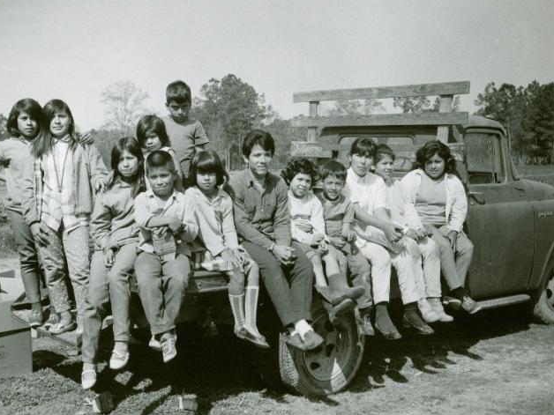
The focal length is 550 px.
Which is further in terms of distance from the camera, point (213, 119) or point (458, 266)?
point (213, 119)

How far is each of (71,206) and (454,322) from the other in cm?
433

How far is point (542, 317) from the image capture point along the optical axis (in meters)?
5.97

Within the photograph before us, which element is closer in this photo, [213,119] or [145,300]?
[145,300]

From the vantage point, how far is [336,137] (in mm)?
6172

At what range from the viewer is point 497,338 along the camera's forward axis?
560 centimetres

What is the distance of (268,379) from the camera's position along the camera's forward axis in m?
4.18

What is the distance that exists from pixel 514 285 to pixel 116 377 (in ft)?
12.6

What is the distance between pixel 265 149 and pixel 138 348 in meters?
2.39

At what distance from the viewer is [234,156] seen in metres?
39.6

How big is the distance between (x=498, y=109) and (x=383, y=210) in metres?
45.2

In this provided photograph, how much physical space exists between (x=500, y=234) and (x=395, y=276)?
1.47m

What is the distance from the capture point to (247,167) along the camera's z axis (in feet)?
13.6

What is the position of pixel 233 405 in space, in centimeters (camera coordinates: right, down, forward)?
(-30, 136, 376)

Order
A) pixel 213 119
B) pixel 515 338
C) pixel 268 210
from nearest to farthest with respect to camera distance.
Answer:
pixel 268 210 < pixel 515 338 < pixel 213 119

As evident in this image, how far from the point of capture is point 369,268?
414cm

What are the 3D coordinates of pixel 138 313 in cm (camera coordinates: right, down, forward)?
(-90, 69, 360)

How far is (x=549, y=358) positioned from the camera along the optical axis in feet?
16.3

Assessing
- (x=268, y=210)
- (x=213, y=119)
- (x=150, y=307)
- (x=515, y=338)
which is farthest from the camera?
(x=213, y=119)

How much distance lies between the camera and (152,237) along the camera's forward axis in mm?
3522

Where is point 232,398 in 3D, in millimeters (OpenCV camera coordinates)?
(-314, 1350, 3882)

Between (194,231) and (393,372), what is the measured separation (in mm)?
2136

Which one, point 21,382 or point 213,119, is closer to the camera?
point 21,382
